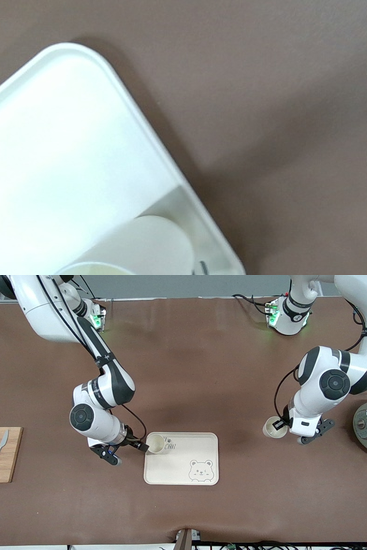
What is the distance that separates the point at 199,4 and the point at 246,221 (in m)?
0.145

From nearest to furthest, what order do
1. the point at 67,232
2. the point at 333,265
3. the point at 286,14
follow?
the point at 286,14 < the point at 333,265 < the point at 67,232

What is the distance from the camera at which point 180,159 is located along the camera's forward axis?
0.817 ft

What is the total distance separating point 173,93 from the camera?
241mm

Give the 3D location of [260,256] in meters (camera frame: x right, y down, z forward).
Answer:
(0.054, 0.085, 0.249)

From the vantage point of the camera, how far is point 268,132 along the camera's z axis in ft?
0.754

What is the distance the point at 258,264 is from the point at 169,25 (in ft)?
0.568

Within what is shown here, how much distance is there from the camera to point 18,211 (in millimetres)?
286

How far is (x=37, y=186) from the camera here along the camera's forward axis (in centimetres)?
27.6

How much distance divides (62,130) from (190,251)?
4.82 inches

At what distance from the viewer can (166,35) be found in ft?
0.771

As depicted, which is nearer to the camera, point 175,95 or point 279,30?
point 279,30

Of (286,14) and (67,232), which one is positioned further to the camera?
(67,232)

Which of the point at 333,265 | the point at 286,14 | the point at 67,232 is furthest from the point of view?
the point at 67,232

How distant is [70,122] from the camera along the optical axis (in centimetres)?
25.9

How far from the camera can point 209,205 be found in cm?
25.0

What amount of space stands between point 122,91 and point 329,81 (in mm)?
129

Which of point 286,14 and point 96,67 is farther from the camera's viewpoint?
point 96,67

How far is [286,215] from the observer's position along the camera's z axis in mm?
238

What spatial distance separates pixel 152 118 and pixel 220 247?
101 millimetres

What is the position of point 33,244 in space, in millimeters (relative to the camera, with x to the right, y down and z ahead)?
(-116, 84, 289)

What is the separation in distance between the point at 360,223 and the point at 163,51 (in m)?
0.171

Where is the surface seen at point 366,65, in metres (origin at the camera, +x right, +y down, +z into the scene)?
(0.108, -0.043, 0.207)
